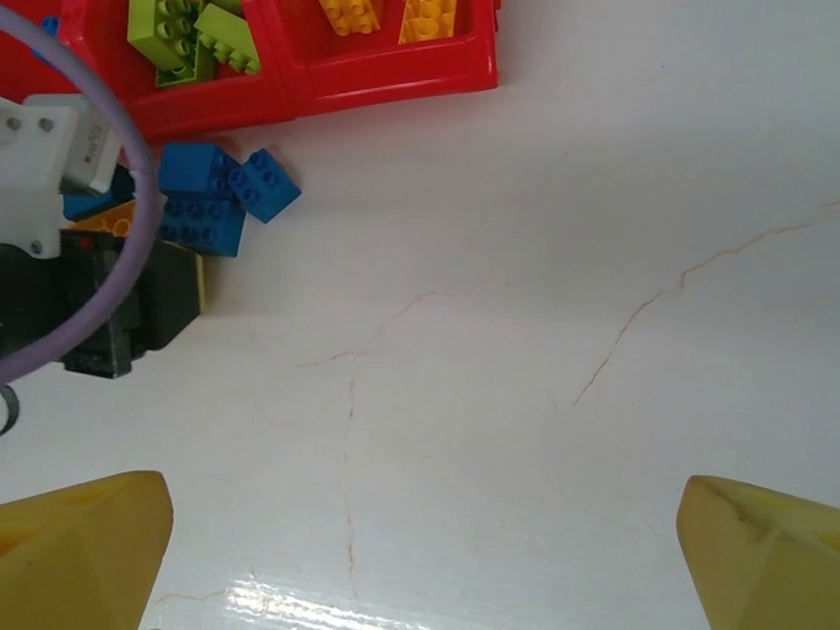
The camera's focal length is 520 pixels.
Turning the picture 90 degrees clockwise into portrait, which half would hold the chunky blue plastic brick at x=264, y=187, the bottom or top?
Top

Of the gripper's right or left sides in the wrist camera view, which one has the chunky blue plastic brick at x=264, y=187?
Left

